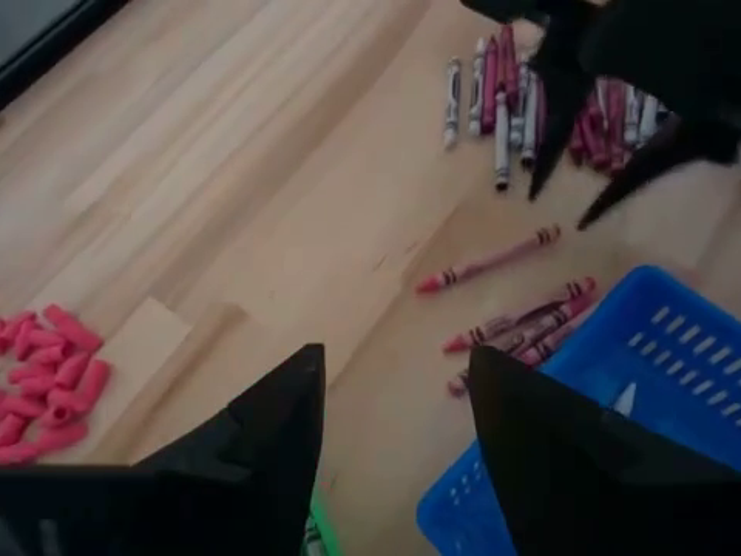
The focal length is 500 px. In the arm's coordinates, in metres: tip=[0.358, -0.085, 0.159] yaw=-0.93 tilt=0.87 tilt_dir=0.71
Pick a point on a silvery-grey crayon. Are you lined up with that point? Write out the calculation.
Silvery-grey crayon: pixel (453, 62)
Going straight down, the gripper lands at: (405, 481)
Gap right in the image ~ 0.050 m
Gap up in the image ~ 0.287 m
Image right, in the arm's axes = (cos(yaw), sin(yaw)) = (cos(-0.93), sin(-0.93)) = (0.598, -0.802)
Image up, in the arm's axes = (-sin(yaw), cos(yaw)) = (0.802, 0.598)
Move = gap right * image right + gap up * image up = 0.050 * (0.598, -0.802) + 0.287 * (0.802, 0.598) = (0.260, 0.132) m
Goal = tip + move = (0.358, -0.085) + (0.260, 0.132) = (0.618, 0.047) m
Distance to move = sqrt(0.260**2 + 0.132**2) = 0.292 m
Lined up (within 0.02 m)? 0.292 >= 0.02, so no
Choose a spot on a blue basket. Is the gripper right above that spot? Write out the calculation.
Blue basket: pixel (730, 399)
Going straight down, the gripper lands at: (405, 481)
Gap right in the image ~ 0.150 m
Gap up in the image ~ 0.027 m
Image right, in the arm's axes = (cos(yaw), sin(yaw)) = (cos(-0.93), sin(-0.93)) = (0.598, -0.802)
Image up, in the arm's axes = (-sin(yaw), cos(yaw)) = (0.802, 0.598)
Move = gap right * image right + gap up * image up = 0.150 * (0.598, -0.802) + 0.027 * (0.802, 0.598) = (0.111, -0.104) m
Goal = tip + move = (0.358, -0.085) + (0.111, -0.104) = (0.469, -0.189) m
Distance to move = sqrt(0.111**2 + (-0.104)**2) = 0.152 m
Lined up (within 0.02 m)? 0.152 >= 0.02, so no
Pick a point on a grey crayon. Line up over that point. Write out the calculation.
Grey crayon: pixel (500, 93)
Going straight down, the gripper lands at: (405, 481)
Gap right in the image ~ 0.079 m
Gap up in the image ~ 0.246 m
Image right, in the arm's axes = (cos(yaw), sin(yaw)) = (cos(-0.93), sin(-0.93)) = (0.598, -0.802)
Image up, in the arm's axes = (-sin(yaw), cos(yaw)) = (0.802, 0.598)
Move = gap right * image right + gap up * image up = 0.079 * (0.598, -0.802) + 0.246 * (0.802, 0.598) = (0.245, 0.084) m
Goal = tip + move = (0.358, -0.085) + (0.245, 0.084) = (0.603, -0.001) m
Distance to move = sqrt(0.245**2 + 0.084**2) = 0.259 m
Already lined up (within 0.02 m)? 0.259 >= 0.02, so no
